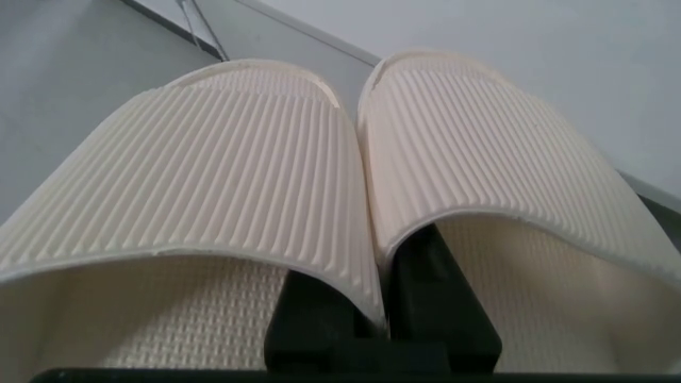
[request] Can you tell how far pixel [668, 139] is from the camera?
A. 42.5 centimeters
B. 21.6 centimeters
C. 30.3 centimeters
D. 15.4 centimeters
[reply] B.
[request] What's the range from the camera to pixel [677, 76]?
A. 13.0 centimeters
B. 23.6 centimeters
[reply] B.
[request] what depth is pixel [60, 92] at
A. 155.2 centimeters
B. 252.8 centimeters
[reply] A.
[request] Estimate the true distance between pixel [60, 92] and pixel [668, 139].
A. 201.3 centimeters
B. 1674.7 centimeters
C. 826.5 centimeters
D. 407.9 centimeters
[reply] A.
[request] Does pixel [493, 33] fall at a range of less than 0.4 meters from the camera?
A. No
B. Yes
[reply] B.
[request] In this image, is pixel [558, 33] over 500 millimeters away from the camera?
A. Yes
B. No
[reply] B.
